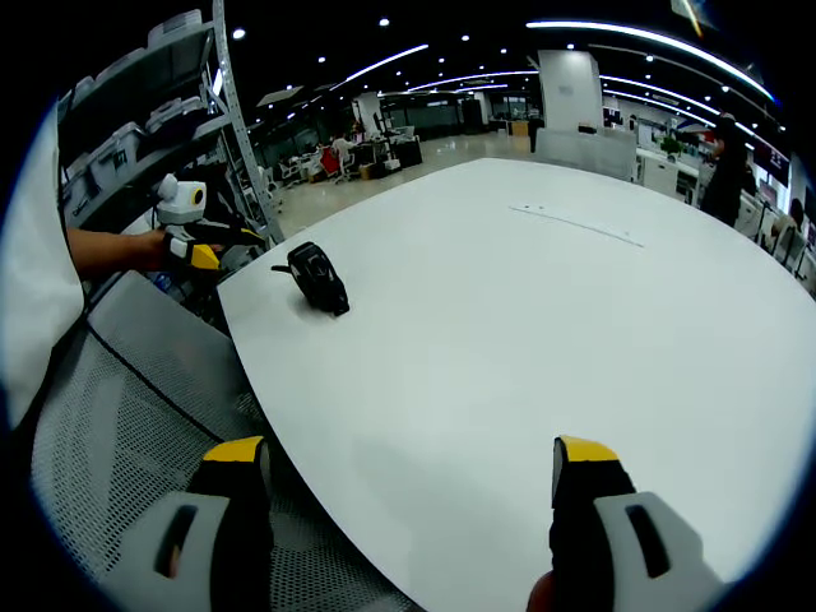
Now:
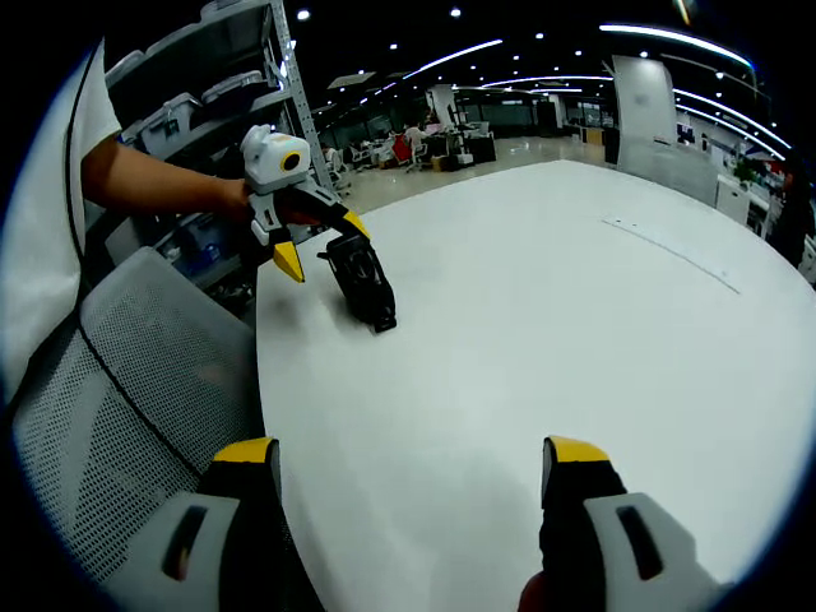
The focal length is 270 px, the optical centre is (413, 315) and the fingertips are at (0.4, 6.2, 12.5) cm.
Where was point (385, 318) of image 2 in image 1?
[341, 306]
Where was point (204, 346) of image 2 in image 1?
[193, 345]
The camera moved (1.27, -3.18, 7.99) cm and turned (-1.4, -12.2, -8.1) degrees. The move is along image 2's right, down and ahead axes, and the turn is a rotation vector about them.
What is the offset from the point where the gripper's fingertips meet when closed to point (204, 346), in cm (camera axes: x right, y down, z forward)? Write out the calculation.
Same point in image 1: (193, 345)
Lens distortion: too large to triangulate
Depth ≈ 22.7 cm
Right of the camera ≈ -22.6 cm
Down from the camera ≈ 3.4 cm
From the fingertips = (right, down, depth) − fingertips = (-22.6, 3.4, 22.7) − (0.4, 6.2, 12.5) = (-23.0, -2.8, 10.2) cm
Is that point where the fingertips would close? no
